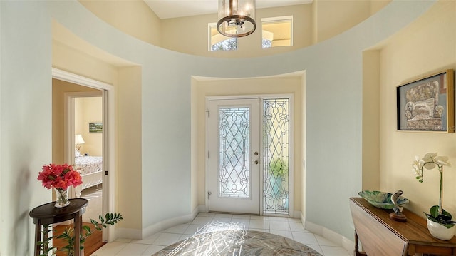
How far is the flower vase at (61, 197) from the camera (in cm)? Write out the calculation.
Endpoints: (61, 189), (61, 207)
True span ≈ 13.7 cm
Span in the image = 207 − 189 = 18 px
Focal length ≈ 200 px
Depth = focal length × true span / span in the image = 200 × 13.7 / 18 = 152.2 cm
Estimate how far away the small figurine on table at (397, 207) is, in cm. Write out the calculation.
Endpoints: (397, 190), (401, 221)
True span ≈ 26.6 cm
Span in the image = √((401 − 397)² + (221 − 190)²) = 31 px
Depth = focal length × true span / span in the image = 200 × 26.6 / 31 = 171.6 cm
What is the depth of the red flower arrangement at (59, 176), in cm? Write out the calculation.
Endpoints: (37, 177), (82, 177)
True span ≈ 32.2 cm
Span in the image = 82 − 37 = 45 px
Depth = focal length × true span / span in the image = 200 × 32.2 / 45 = 143.1 cm
